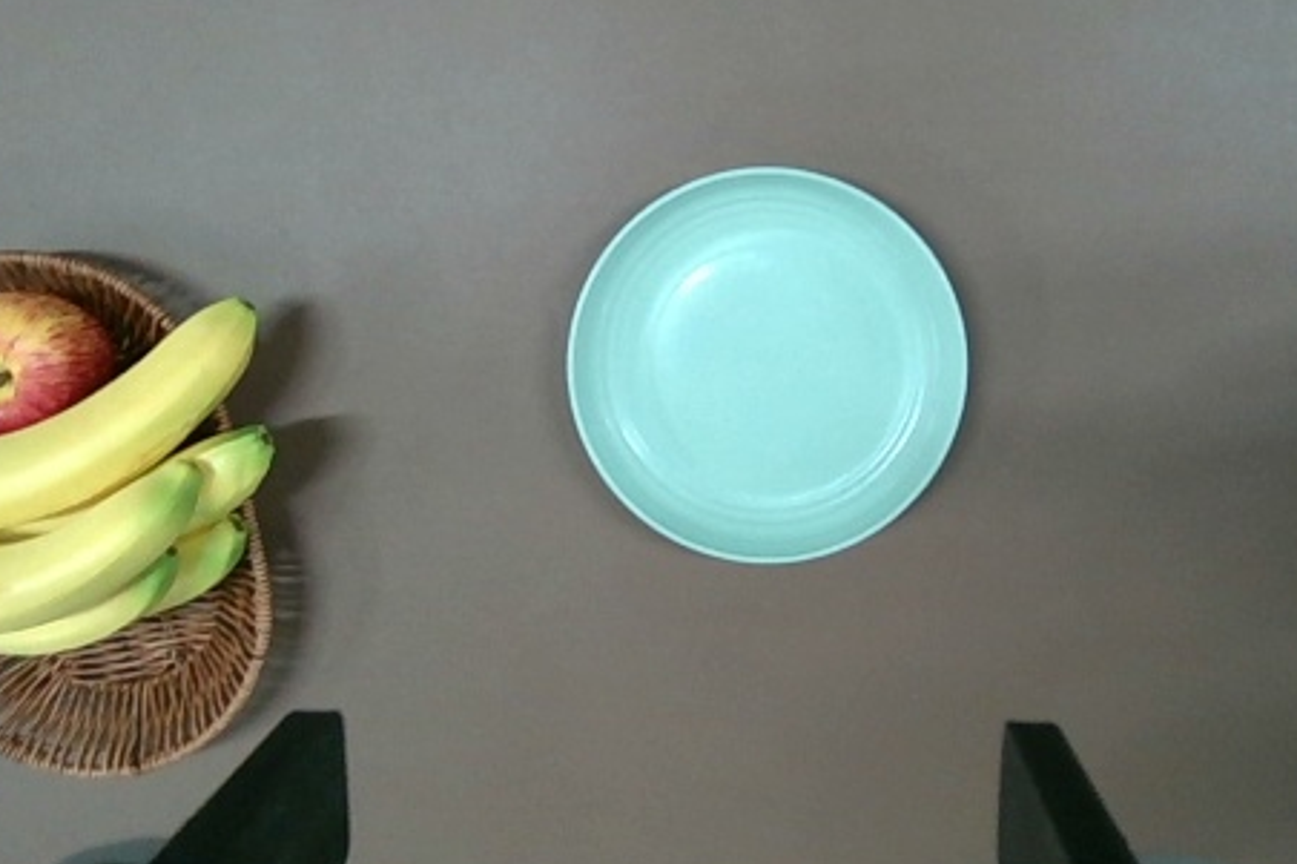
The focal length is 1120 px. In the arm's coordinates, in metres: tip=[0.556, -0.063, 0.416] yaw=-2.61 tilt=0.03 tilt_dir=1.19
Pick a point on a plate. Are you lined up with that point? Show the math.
Plate: at (767, 357)
Where the gripper would land: (747, 398)
Gap right in the image ≈ 0.011 m
Gap up in the image ≈ 0.021 m
Image right, in the arm's axes = (cos(yaw), sin(yaw)) = (cos(-2.61), sin(-2.61)) = (-0.862, -0.507)
Image up, in the arm's axes = (-sin(yaw), cos(yaw)) = (0.507, -0.862)
Move = gap right × image right + gap up × image up = 0.011 × (-0.862, -0.507) + 0.021 × (0.507, -0.862) = (0.001, -0.024) m
Target = tip + move = (0.556, -0.063) + (0.001, -0.024) = (0.557, -0.087) m
Distance to move = √(0.001² + (-0.024)²) = 0.024 m
Lined up (within 0.02 m)? 0.024 ≥ 0.02, so no
